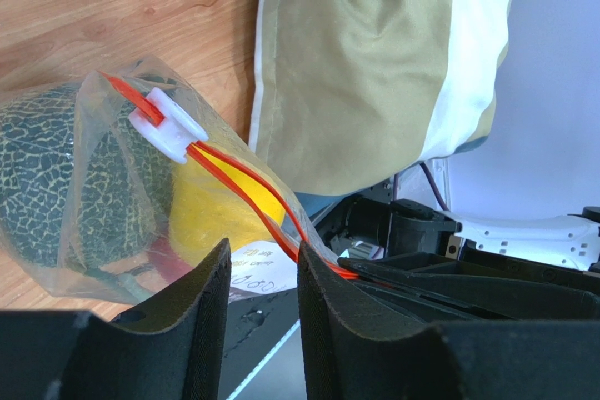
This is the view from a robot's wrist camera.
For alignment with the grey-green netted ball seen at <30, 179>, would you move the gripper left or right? left
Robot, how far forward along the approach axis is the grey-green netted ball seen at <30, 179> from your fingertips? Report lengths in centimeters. 3.9 centimeters
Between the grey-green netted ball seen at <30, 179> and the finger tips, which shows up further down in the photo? the finger tips
